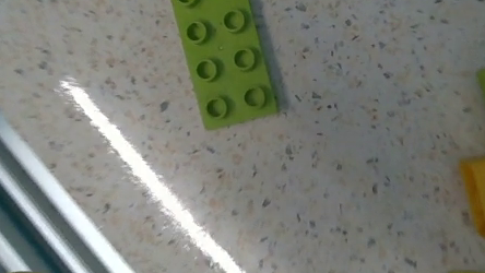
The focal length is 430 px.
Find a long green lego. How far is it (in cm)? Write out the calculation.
Location: (232, 86)
Edges: (186, 56), (258, 37)
Apparent size = sqrt((258 - 186)^2 + (56 - 37)^2) = 74 px
Physical size: about 3.1 cm
Distance = focal length * physical size / apparent size = 430 * 3.1 / 74 = 18.0 cm
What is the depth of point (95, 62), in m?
0.20
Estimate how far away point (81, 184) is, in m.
0.20
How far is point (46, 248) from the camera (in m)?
0.21
